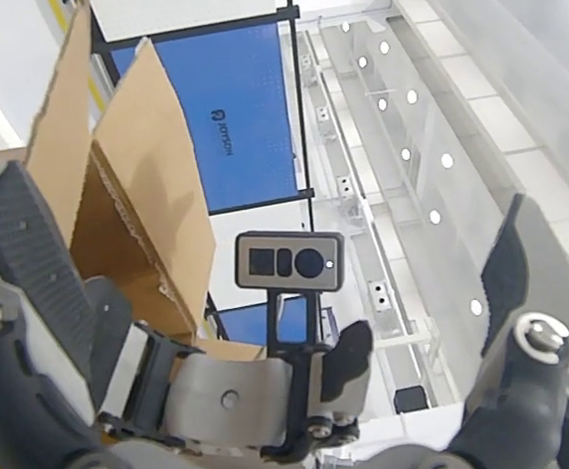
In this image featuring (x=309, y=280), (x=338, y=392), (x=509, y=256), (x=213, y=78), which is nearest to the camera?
(x=509, y=256)

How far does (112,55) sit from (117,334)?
2.61m

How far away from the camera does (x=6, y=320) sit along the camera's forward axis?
7.4 centimetres

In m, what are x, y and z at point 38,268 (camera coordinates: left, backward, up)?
(0.047, -0.089, -0.007)

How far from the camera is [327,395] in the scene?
201mm

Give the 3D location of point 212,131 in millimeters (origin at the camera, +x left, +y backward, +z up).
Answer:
(449, -2929, 644)

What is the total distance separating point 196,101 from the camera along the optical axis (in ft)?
9.00

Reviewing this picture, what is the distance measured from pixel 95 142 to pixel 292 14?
2.36 m

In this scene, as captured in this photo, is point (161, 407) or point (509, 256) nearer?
point (509, 256)

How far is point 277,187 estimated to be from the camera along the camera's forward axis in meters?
3.37

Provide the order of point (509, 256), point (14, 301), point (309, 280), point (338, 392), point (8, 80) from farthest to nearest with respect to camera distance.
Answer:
point (8, 80) > point (309, 280) > point (338, 392) > point (509, 256) > point (14, 301)

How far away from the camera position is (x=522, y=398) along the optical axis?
76 millimetres

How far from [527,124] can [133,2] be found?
17.995 feet

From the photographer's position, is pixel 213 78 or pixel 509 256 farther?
pixel 213 78

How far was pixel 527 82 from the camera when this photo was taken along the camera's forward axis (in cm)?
592.9

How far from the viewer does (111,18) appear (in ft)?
7.54

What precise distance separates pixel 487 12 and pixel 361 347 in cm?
736.7

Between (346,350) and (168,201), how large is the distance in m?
0.29

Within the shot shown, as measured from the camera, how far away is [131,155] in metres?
0.36

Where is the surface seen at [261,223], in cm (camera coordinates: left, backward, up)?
(17.3, -365.8, 8.8)

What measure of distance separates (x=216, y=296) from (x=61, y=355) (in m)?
4.34

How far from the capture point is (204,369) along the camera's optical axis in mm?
235
